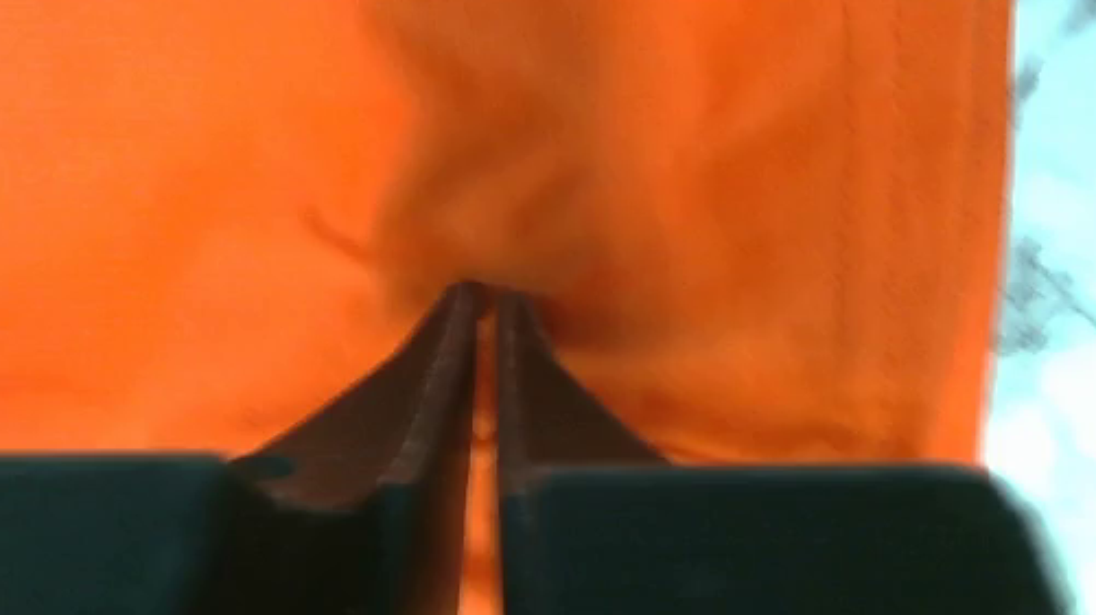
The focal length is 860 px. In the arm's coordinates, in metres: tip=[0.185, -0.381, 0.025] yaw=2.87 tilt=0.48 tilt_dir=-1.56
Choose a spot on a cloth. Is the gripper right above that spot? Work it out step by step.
Cloth: pixel (615, 29)
Where the gripper would land: (485, 313)
Error right in the image ≈ 0.020 m
Error up in the image ≈ 0.050 m
Image right, in the arm's axes = (cos(yaw), sin(yaw)) = (cos(2.87), sin(2.87)) = (-0.963, 0.268)
Image up, in the arm's axes = (-sin(yaw), cos(yaw)) = (-0.268, -0.963)
Move = error right · image right + error up · image up = 0.020 · (-0.963, 0.268) + 0.050 · (-0.268, -0.963) = (-0.033, -0.043) m
New position = tip + move = (0.185, -0.381) + (-0.033, -0.043) = (0.152, -0.424) m
Length of the move = √((-0.033)² + (-0.043)²) = 0.054 m
Lined up (within 0.02 m)? 0.054 ≥ 0.02, so no
